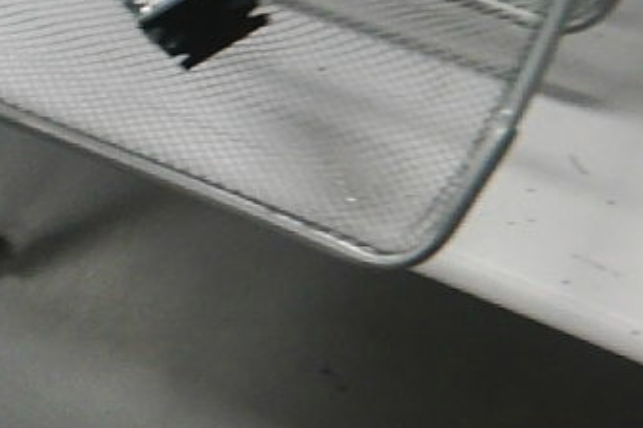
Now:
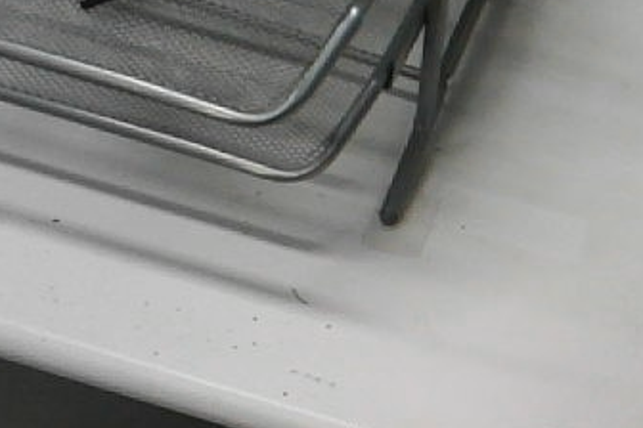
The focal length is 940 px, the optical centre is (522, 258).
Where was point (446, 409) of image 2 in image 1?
out of view
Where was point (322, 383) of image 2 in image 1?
[605, 271]
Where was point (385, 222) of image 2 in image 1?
out of view
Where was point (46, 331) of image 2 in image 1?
[319, 202]
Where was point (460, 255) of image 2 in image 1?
out of view
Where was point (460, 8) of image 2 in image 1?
out of view
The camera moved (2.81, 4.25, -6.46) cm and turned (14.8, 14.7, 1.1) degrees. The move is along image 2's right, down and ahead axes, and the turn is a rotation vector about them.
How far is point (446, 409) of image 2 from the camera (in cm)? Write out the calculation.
Match in image 1: out of view, so can't triangulate
Depth by eye ~ 40.4 cm
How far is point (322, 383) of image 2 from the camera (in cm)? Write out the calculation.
Match in image 1: (605, 271)
Lens distortion: small
Corrected for the turn = (605, 271) rotated by (-14.8, -14.7, -1.1) degrees = (362, 524)
Parallax in y = 524 - 383 = 141 px
Pixels from centre = 524 - 258 = 266 px
Depth = (focal length * move down - pixels from centre * move ahead) / parallax = (940 * 4.25 - 266 * (-6.46)) / 141 = (3995 - (-1718.36)) / 141 = 5713.36 / 141 = 40.5 cm
